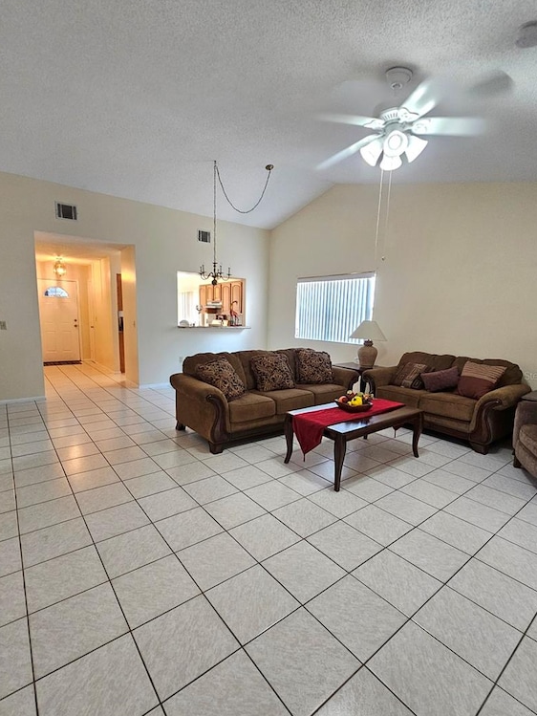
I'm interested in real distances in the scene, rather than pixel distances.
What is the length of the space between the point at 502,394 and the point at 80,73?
15.7ft

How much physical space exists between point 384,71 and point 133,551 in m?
3.65

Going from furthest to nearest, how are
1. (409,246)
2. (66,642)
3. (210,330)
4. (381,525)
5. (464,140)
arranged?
(210,330), (409,246), (464,140), (381,525), (66,642)

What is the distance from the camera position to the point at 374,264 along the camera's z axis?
220 inches

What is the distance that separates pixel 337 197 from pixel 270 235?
1768 millimetres

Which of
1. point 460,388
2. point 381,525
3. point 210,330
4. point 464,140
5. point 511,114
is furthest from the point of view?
point 210,330

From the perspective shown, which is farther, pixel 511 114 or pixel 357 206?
pixel 357 206

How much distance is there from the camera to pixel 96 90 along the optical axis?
10.9ft

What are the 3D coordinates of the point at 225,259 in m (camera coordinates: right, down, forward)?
(-0.81, -1.85, 6.86)

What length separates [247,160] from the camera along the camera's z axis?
484 cm

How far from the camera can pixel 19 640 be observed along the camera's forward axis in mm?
1455

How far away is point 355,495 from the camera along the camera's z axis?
2.71 m

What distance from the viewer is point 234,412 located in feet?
11.3

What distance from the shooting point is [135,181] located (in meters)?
5.18

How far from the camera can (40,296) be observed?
8.16m

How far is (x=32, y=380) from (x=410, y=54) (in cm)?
561

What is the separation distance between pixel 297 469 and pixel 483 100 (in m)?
3.23

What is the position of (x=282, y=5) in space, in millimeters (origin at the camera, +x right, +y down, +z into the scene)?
(84, -2148, 2296)

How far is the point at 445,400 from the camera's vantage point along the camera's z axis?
390 centimetres

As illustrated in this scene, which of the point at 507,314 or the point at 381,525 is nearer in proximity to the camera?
the point at 381,525

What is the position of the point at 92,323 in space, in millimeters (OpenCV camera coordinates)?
(-4209, -797, 8544)

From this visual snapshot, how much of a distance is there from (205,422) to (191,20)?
3047mm

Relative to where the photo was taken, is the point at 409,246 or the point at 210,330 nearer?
the point at 409,246
